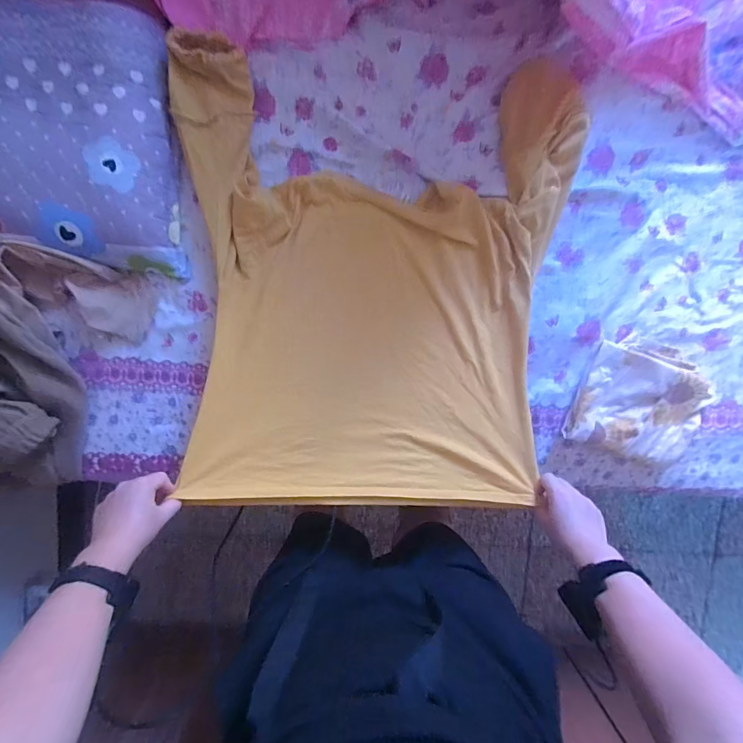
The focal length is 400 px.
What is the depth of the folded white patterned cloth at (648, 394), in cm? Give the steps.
Endpoints: (585, 380), (697, 432)
True size ≈ 23.0 cm
Size in the image = √((697 − 585)² + (432 − 380)²) = 123 px
Distance from the camera = focal length × true size / size in the image = 400 × 23.0 / 123 = 74.8 cm
